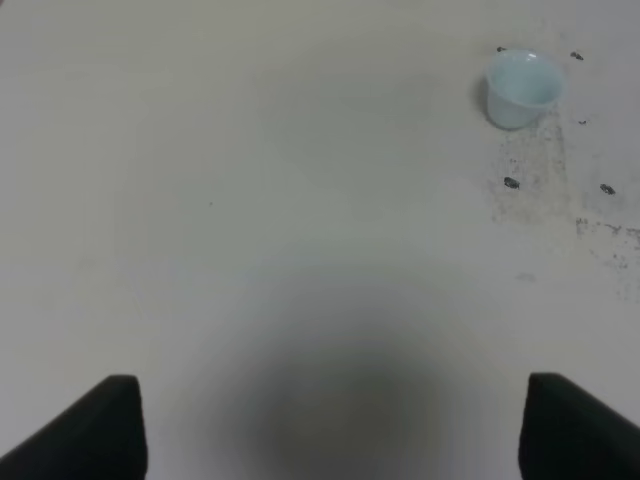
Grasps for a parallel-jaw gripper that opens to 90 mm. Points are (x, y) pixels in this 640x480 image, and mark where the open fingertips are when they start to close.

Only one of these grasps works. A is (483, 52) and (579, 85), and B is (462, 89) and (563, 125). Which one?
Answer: B

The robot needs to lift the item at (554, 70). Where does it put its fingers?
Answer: [[466, 82], [564, 122]]

